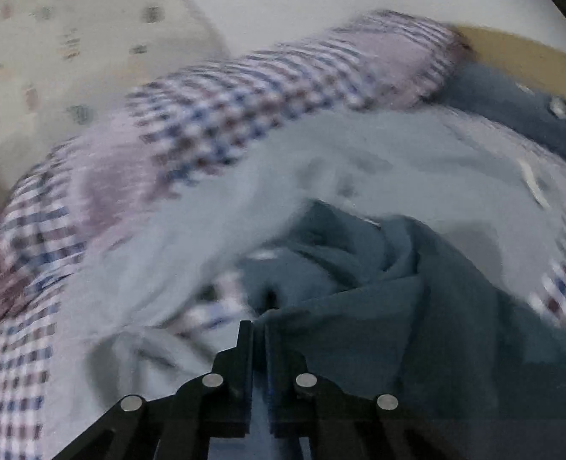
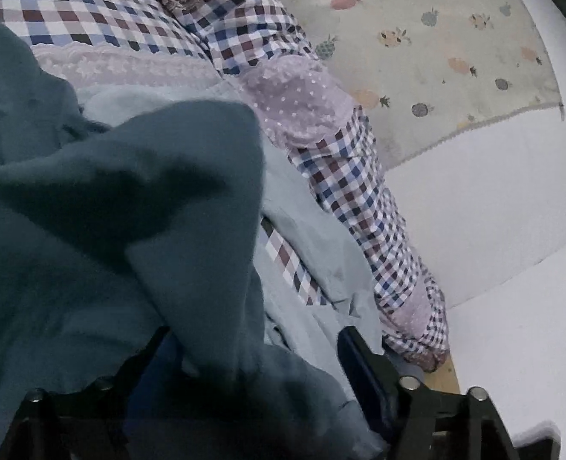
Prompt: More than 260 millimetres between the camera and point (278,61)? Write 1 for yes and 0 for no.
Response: 1

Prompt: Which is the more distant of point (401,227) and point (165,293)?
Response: point (401,227)

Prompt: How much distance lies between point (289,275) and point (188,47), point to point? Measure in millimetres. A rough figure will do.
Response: 423 millimetres

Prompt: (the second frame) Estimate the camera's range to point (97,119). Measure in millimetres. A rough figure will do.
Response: 127 millimetres

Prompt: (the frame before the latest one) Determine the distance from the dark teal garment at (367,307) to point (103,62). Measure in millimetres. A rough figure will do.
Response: 1121 millimetres

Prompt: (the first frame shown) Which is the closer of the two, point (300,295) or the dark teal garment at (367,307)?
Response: the dark teal garment at (367,307)

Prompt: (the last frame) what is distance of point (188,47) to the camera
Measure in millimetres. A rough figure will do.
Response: 361 millimetres

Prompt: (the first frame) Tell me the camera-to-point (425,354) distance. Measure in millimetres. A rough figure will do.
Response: 151 millimetres

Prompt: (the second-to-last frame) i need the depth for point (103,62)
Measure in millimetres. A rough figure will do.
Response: 668 millimetres

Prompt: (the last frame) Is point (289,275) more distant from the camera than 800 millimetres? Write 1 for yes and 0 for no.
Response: 0

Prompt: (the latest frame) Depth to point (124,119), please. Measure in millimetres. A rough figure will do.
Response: 140 millimetres

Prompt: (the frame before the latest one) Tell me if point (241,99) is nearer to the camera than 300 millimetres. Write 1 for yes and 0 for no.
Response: 0

